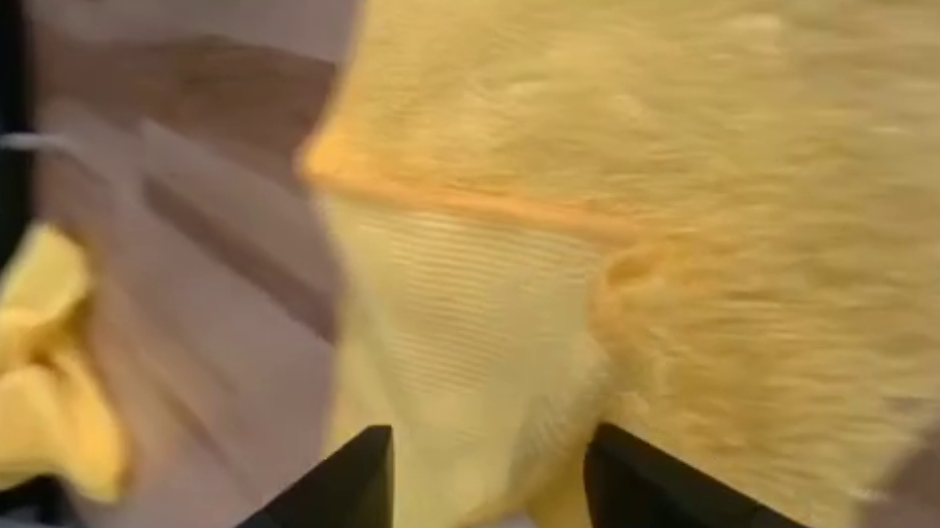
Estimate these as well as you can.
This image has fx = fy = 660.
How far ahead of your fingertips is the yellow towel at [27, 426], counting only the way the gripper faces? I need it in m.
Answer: Looks like 0.268 meters.
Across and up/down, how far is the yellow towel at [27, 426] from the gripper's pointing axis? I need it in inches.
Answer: Move 10.5 inches left and 5.4 inches down.
